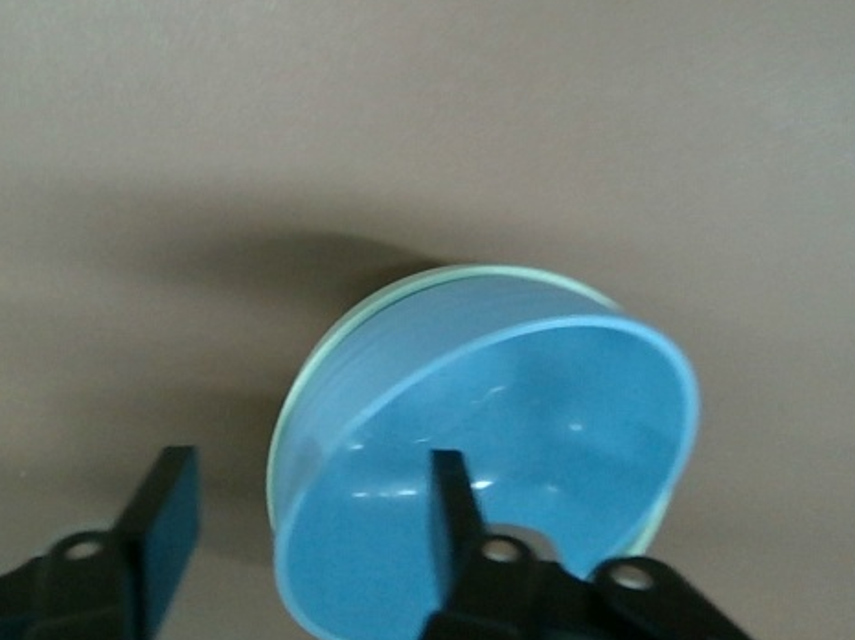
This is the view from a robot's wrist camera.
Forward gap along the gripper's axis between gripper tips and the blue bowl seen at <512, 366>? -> 10.0 cm
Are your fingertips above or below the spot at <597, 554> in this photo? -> Above
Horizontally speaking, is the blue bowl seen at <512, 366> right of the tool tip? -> Yes
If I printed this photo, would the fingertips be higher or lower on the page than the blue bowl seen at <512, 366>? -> Lower
